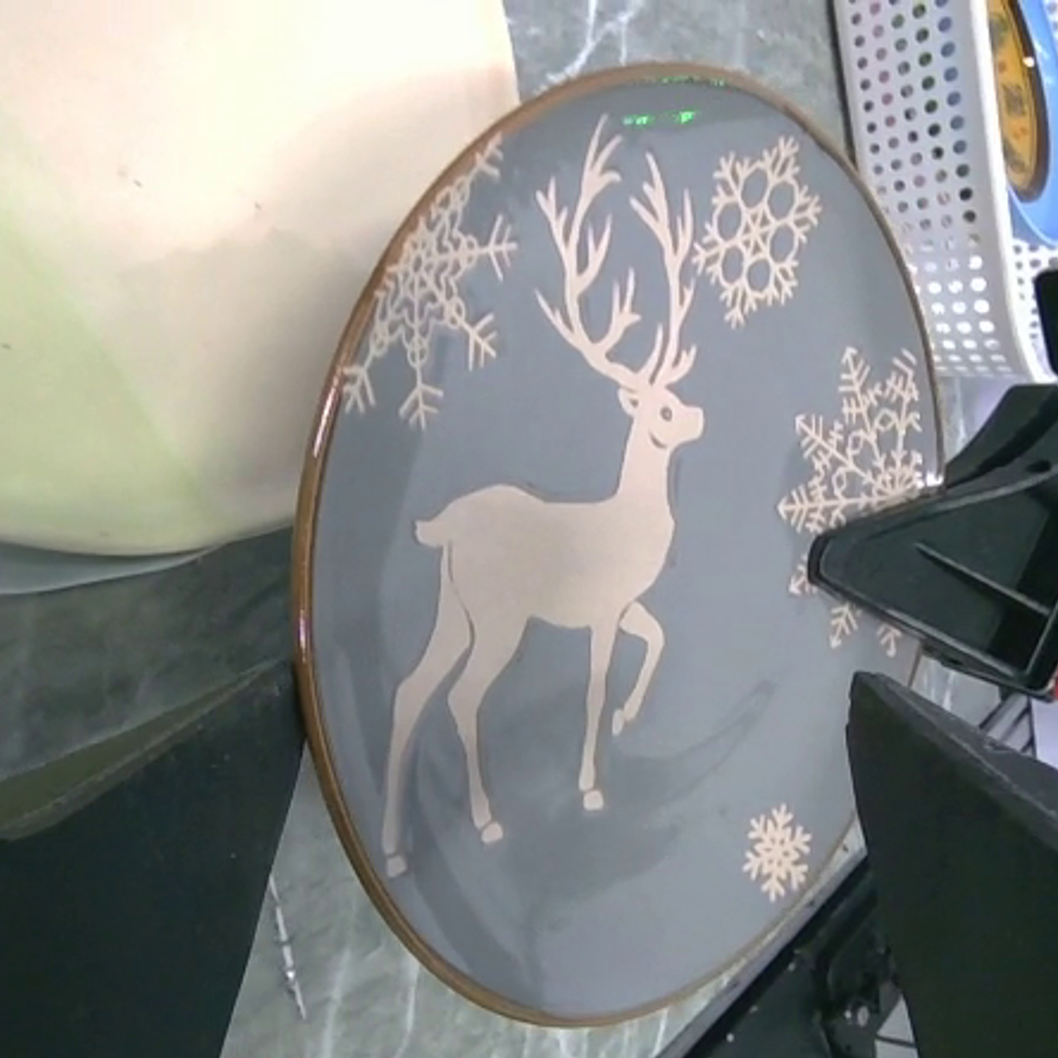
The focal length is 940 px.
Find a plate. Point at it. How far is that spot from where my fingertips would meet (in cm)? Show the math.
Where the fingertips would meet: at (576, 689), depth: about 14.9 cm
Plate: at (635, 351), depth: about 20.5 cm
Forward = object depth - fingertip depth = 20.5 - 14.9 = 5.6 cm
Right of the fingertips: about 1.1 cm
Down from the fingertips: about -6.7 cm
Straight-line distance = sqrt(forward^2 + right^2 + down^2) = sqrt(5.6^2 + 1.1^2 + (-6.7)^2) = 8.8 cm
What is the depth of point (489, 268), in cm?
16.6
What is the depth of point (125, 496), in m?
0.167
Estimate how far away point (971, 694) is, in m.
0.673
